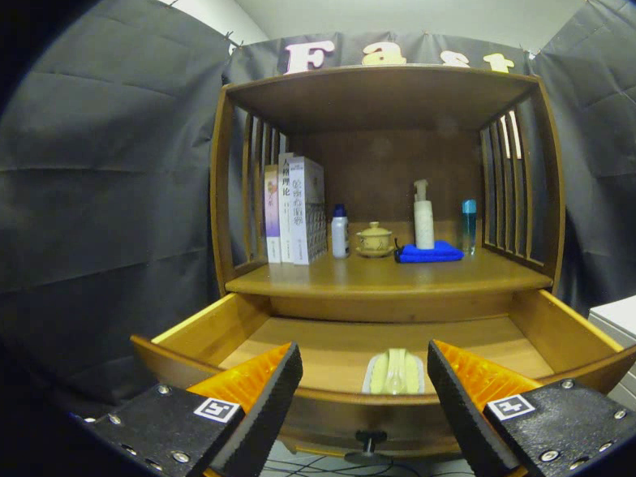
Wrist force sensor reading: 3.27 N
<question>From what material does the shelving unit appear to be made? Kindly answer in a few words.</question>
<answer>Brown wood</answer>
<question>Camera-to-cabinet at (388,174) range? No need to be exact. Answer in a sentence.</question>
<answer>It's roughly 0.66 metres from the lens.</answer>
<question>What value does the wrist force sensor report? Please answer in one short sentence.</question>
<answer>The wrist force sensor reports 3.27 N.</answer>
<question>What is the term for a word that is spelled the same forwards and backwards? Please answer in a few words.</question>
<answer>A palindrome</answer>
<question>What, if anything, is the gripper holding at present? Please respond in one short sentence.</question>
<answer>The gripper does not appear to be holding anything.</answer>
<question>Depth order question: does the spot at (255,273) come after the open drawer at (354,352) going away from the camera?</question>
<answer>Yes</answer>
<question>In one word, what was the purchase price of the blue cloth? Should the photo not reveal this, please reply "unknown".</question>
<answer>Unknown</answer>
